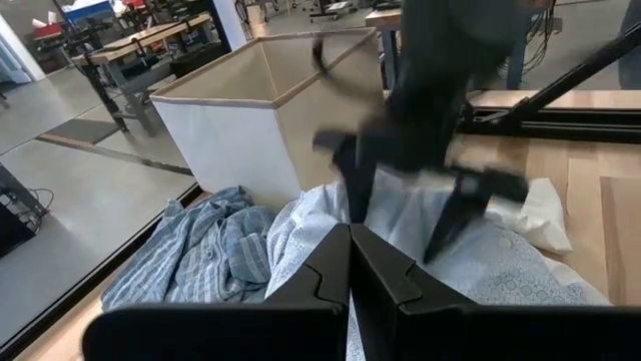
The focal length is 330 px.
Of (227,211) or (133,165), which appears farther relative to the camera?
(133,165)

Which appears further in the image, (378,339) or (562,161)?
(562,161)

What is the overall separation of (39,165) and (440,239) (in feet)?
13.678

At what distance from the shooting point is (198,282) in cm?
38.9

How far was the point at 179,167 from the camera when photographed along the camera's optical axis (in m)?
2.576

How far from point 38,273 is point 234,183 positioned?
211.5cm

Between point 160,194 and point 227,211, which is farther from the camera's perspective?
point 160,194

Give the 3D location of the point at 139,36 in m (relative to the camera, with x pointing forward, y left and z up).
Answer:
(3.178, 1.813, 1.451)

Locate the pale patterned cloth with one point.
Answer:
[521, 281]

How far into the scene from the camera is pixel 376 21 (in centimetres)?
152.4

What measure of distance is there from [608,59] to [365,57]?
0.335m

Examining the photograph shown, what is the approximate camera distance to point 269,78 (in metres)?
0.738

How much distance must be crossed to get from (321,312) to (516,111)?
0.634 m

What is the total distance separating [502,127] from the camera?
58.0 centimetres

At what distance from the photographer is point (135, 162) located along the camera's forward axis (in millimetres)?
2825

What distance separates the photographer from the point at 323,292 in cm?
6.1

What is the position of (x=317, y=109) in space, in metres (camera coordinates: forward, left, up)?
(0.449, 0.007, 0.102)

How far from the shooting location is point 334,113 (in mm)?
487
